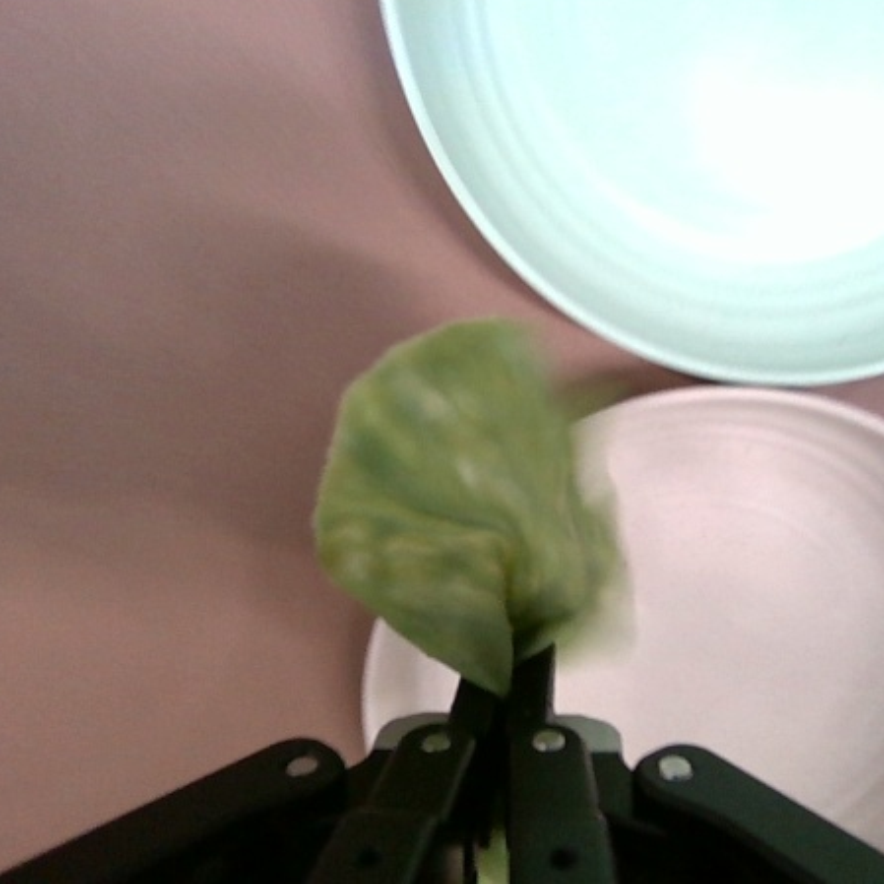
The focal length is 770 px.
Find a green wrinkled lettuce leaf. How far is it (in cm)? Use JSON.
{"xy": [465, 501], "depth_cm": 14.2}
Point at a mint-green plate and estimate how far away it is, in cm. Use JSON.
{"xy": [790, 134], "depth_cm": 19.6}
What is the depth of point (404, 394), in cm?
14.3
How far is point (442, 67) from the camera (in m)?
0.17
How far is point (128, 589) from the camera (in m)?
0.23
